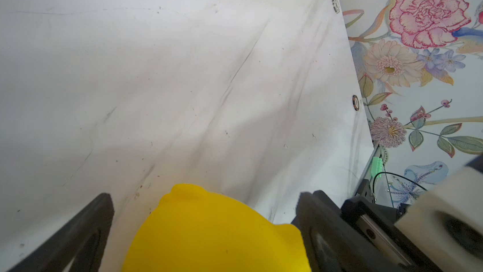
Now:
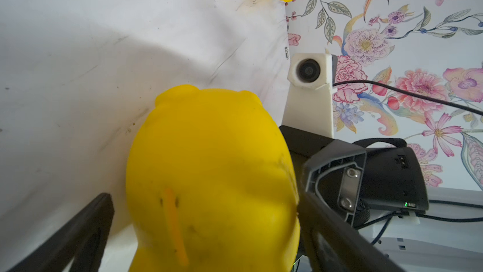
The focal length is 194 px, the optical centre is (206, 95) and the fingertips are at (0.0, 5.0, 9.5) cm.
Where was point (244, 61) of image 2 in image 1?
[268, 51]
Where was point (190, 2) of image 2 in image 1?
[181, 28]
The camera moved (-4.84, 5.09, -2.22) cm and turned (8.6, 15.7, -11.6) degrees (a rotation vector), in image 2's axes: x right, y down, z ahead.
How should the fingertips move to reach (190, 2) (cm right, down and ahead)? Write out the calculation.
Match in image 1: (181, 28)
Lens distortion: small
With the camera's turn undone = (181, 28) rotated by (-8.6, -15.7, 11.6) degrees = (138, 47)
Disparity in x = 138 − 190 = -52 px
Pixels from centre = 138 − 206 = -68 px
Depth = (focal length × move right − pixels from centre × move ahead) / disparity = (194 × (-4.84) − (-68) × (-2.22)) / (-52) = (-938.96 − 150.96) / (-52) = -1089.92 / (-52) = 21.0 cm
Right of the camera ≈ -1.7 cm
Down from the camera ≈ -9.4 cm
Offset = (right, down, depth) − fingertips = (-1.7, -9.4, 21.0) − (0.0, 5.0, 9.5) = (-1.7, -14.4, 11.5) cm
Between the fingers? no
